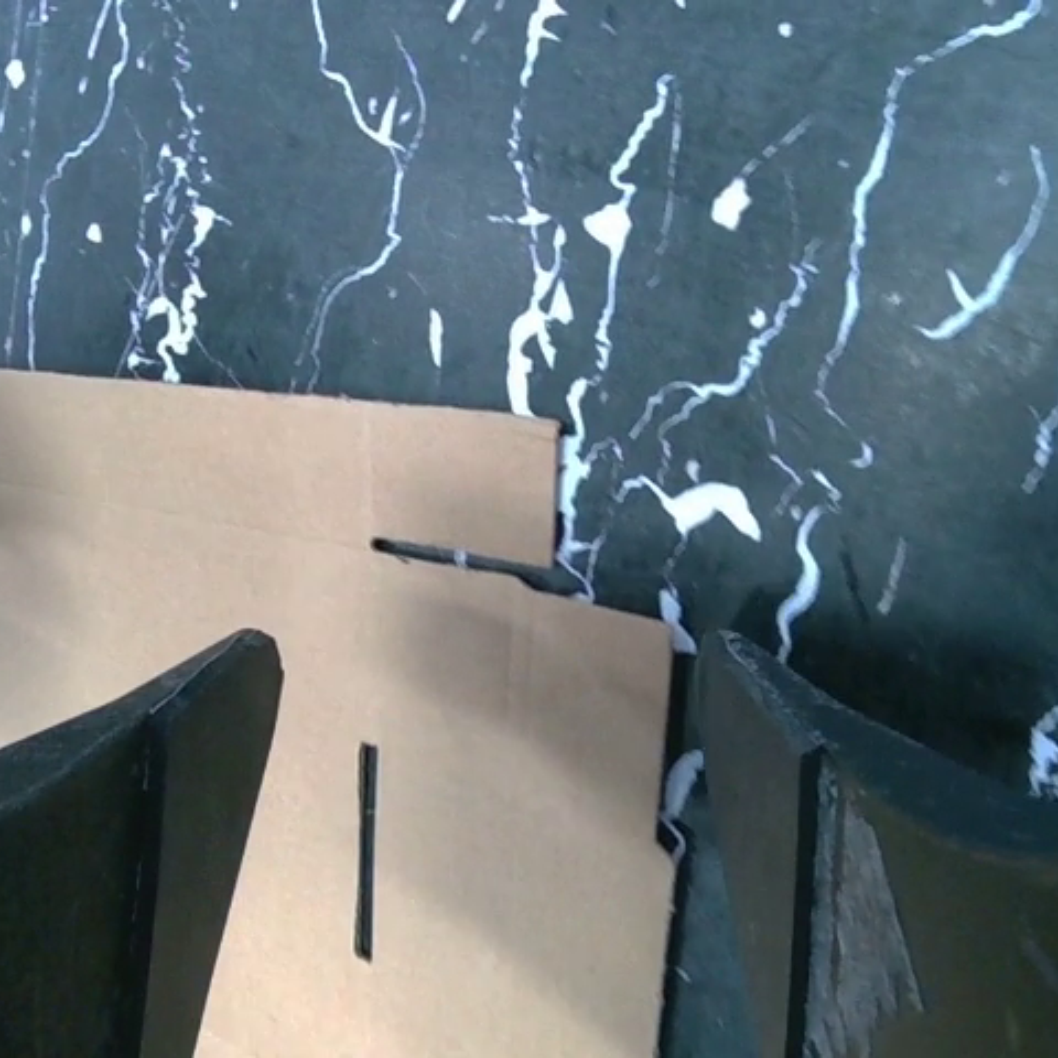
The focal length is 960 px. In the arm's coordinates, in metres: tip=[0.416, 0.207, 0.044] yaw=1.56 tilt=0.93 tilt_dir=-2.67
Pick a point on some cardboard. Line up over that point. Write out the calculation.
Cardboard: at (148, 516)
Where the gripper would land: (565, 624)
Gap right in the image ≈ -0.111 m
Gap up in the image ≈ 0.017 m
Image right, in the arm's axes = (cos(yaw), sin(yaw)) = (cos(1.56), sin(1.56)) = (0.011, 1.000)
Image up, in the arm's axes = (-sin(yaw), cos(yaw)) = (-1.000, 0.011)
Move = gap right × image right + gap up × image up = -0.111 × (0.011, 1.000) + 0.017 × (-1.000, 0.011) = (-0.018, -0.111) m
Goal = tip + move = (0.416, 0.207) + (-0.018, -0.111) = (0.398, 0.096) m
Distance to move = √((-0.018)² + (-0.111)²) = 0.112 m
Already lined up (within 0.02 m)? 0.112 ≥ 0.02, so no
